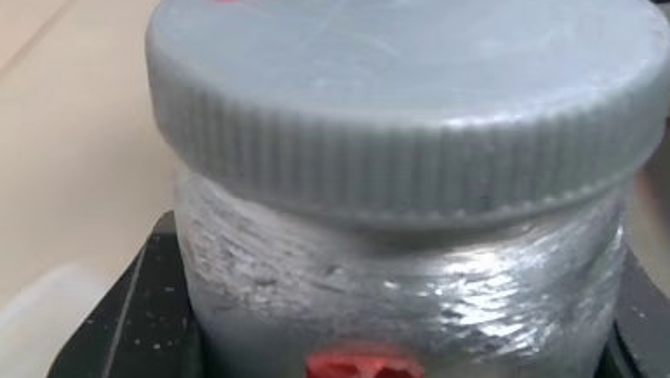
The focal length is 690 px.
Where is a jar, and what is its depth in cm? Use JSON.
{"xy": [324, 218], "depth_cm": 5.3}
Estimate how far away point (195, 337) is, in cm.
6.8
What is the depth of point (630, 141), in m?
0.054
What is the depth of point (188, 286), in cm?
6.9
